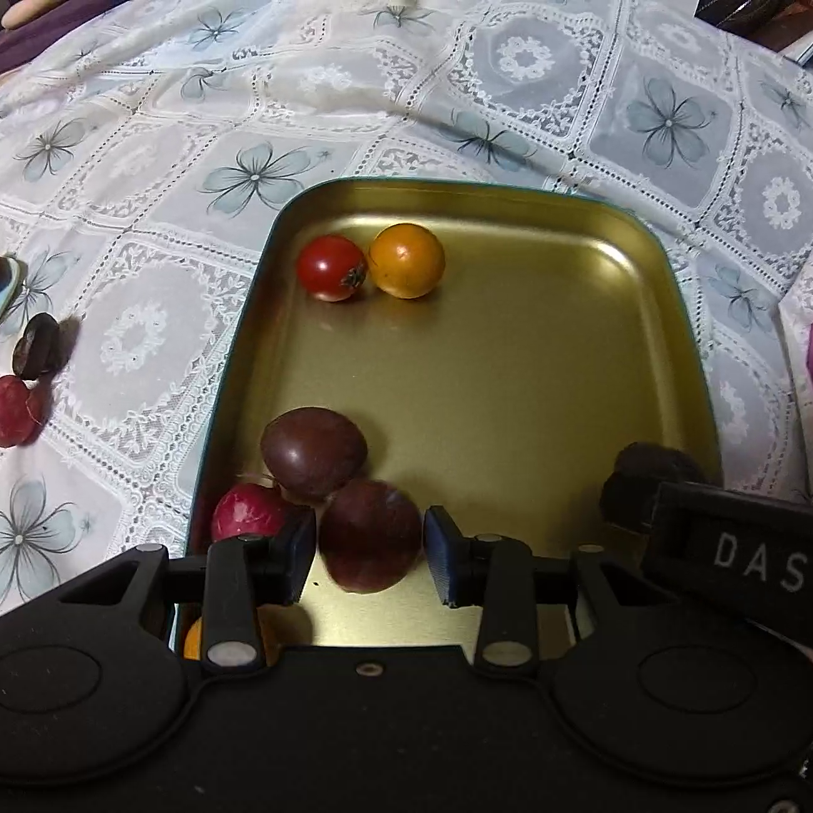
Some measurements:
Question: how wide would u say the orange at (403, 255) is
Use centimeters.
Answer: 3.7

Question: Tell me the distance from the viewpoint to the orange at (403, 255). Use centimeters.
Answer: 21.5

